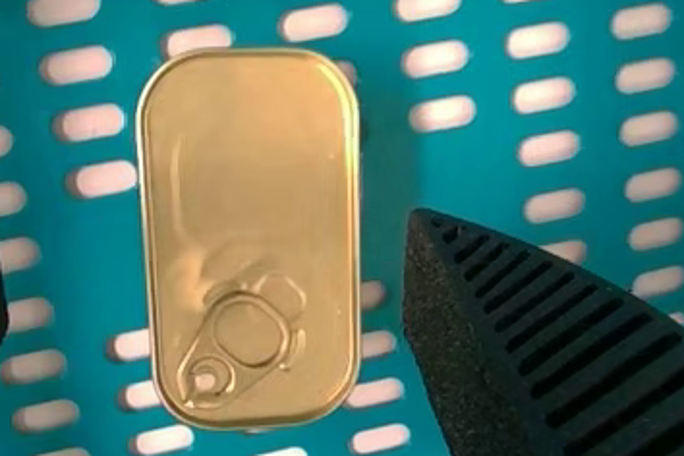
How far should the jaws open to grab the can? My estimate is 57 mm.
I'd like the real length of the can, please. Estimated 102 mm.
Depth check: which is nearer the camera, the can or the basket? That's the can.
